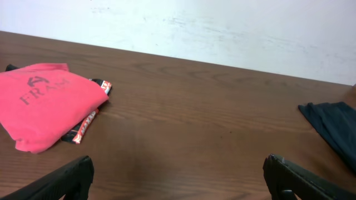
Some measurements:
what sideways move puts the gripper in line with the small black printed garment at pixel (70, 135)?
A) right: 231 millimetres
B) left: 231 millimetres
B
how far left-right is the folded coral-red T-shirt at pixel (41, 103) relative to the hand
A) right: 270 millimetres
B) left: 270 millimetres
B
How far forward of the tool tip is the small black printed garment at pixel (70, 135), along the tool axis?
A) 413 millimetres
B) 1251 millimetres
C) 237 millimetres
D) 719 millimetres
C
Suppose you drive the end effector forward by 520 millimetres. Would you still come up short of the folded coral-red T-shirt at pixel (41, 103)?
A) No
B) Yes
A
